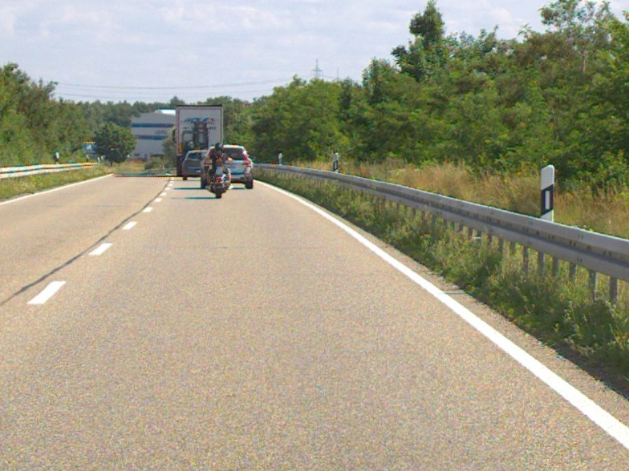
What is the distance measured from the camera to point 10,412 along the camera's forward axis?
1512cm

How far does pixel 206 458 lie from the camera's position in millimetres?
12969

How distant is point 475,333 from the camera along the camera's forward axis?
69.8 feet

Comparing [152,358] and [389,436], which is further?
[152,358]

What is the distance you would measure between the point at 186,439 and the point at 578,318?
306 inches

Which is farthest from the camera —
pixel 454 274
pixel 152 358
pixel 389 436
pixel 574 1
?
pixel 574 1

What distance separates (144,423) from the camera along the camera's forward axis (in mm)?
14625

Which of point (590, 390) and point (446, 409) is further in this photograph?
point (590, 390)

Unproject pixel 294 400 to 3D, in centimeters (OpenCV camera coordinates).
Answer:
(-11, 94, 1581)

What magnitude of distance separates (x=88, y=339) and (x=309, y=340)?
1.66 m

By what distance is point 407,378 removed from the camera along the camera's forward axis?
17.3m

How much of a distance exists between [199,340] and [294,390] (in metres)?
4.35

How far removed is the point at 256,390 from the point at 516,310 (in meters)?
8.04

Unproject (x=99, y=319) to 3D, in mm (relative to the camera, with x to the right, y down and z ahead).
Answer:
(-1785, 690, 22848)

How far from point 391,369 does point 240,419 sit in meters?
3.45

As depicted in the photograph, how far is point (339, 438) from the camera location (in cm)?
1384

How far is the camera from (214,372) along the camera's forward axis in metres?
17.7

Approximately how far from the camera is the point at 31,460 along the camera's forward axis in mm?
12937

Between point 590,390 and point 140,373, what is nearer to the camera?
point 590,390

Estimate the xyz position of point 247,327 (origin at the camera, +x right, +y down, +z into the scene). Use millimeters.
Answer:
(-532, 723, 21858)

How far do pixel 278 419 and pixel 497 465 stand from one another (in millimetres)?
2292

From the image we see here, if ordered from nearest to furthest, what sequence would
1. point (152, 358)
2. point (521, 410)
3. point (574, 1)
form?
point (521, 410) → point (152, 358) → point (574, 1)

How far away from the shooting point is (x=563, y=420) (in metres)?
14.8
